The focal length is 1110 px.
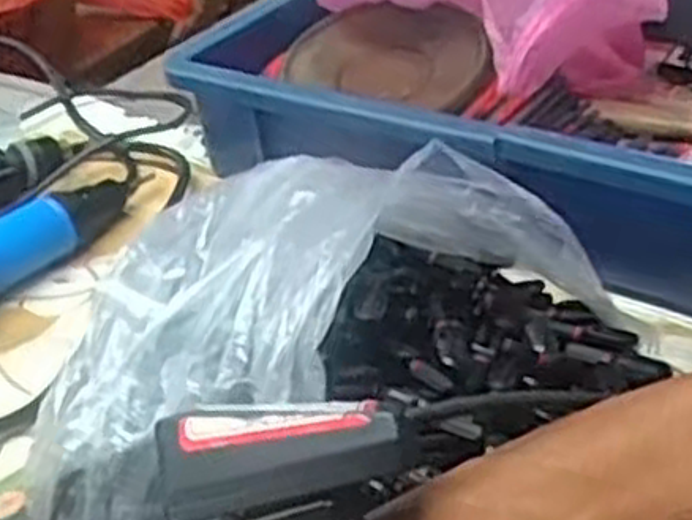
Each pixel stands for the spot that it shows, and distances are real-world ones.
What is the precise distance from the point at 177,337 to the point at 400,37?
0.960 feet

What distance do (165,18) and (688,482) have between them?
3.183 ft

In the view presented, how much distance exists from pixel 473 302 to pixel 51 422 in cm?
17.9

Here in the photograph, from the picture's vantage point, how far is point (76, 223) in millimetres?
598

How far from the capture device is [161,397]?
401mm

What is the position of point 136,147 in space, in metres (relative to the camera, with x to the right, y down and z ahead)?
(-0.128, -0.069, 0.674)

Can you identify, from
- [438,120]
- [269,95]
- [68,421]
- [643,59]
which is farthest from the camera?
[643,59]

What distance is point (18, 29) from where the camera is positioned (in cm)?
99.9

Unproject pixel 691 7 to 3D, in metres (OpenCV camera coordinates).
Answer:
(0.205, -0.151, 0.682)

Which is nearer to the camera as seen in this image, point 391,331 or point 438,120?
point 391,331

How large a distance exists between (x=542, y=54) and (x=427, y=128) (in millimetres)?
75

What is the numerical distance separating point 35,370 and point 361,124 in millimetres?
197

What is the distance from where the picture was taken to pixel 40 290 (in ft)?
1.87

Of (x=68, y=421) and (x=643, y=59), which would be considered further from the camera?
(x=643, y=59)

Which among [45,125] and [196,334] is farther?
[45,125]

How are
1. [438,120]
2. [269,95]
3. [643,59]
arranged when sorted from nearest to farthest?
[438,120] → [269,95] → [643,59]

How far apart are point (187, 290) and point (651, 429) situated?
19.9 cm

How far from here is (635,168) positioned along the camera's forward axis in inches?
18.62

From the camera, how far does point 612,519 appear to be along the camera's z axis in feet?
0.94

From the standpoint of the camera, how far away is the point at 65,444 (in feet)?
1.35

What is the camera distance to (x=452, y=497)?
0.31 metres

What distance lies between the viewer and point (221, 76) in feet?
1.93

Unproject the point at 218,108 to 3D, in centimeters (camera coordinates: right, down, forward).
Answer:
(-7.0, -8.3, 60.6)
